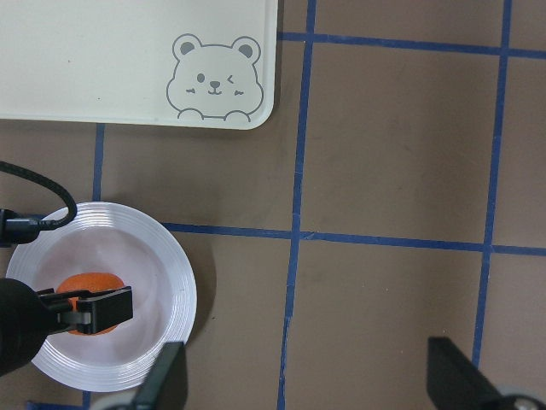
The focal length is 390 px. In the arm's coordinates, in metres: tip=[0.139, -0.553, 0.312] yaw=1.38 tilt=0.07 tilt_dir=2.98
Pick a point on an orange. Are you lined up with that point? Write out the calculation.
Orange: pixel (91, 281)
Going straight down, the gripper lands at: (286, 246)
Error right in the picture: about -0.216 m
Error up in the picture: about -0.026 m
Picture right, in the arm's axes = (cos(yaw), sin(yaw)) = (cos(1.38), sin(1.38)) = (0.190, 0.982)
Picture up, in the arm's axes = (-sin(yaw), cos(yaw)) = (-0.982, 0.190)
Move = error right * picture right + error up * picture up = -0.216 * (0.190, 0.982) + (-0.026) * (-0.982, 0.190) = (-0.016, -0.217) m
Target = tip + move = (0.139, -0.553) + (-0.016, -0.217) = (0.123, -0.770) m
Distance to move = sqrt((-0.016)^2 + (-0.217)^2) = 0.218 m
Lined up (within 0.02 m)? 0.218 >= 0.02, so no
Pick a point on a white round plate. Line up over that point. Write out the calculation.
White round plate: pixel (113, 238)
Going straight down, the gripper lands at: (286, 246)
Error right in the picture: about -0.206 m
Error up in the picture: about 0.016 m
Picture right, in the arm's axes = (cos(yaw), sin(yaw)) = (cos(1.38), sin(1.38)) = (0.190, 0.982)
Picture up, in the arm's axes = (-sin(yaw), cos(yaw)) = (-0.982, 0.190)
Move = error right * picture right + error up * picture up = -0.206 * (0.190, 0.982) + 0.016 * (-0.982, 0.190) = (-0.055, -0.199) m
Target = tip + move = (0.139, -0.553) + (-0.055, -0.199) = (0.084, -0.752) m
Distance to move = sqrt((-0.055)^2 + (-0.199)^2) = 0.206 m
Lined up already (within 0.02 m)? 0.206 >= 0.02, so no
